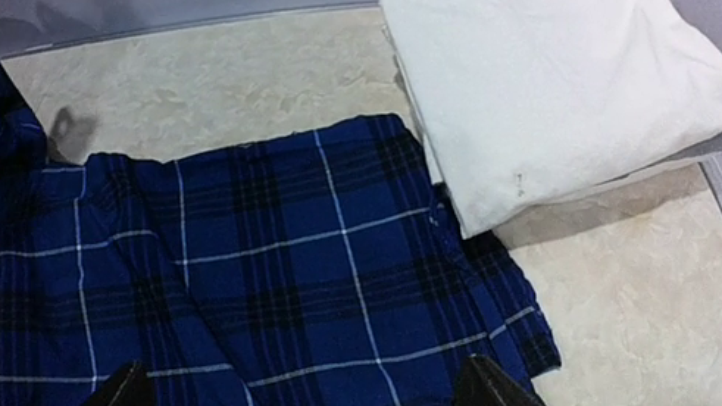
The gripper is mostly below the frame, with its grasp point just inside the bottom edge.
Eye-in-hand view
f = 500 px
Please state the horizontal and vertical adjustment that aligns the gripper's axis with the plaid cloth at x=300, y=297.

In the gripper's own frame, pointing the fingers straight at the plaid cloth at x=300, y=297 calls for a shift of 0.1 inches right and 6.5 inches down.

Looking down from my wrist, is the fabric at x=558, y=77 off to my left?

No

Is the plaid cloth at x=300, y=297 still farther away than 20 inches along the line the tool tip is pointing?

No

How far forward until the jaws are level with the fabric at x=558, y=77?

The gripper's remaining advance to be level with the fabric at x=558, y=77 is 10.3 inches.

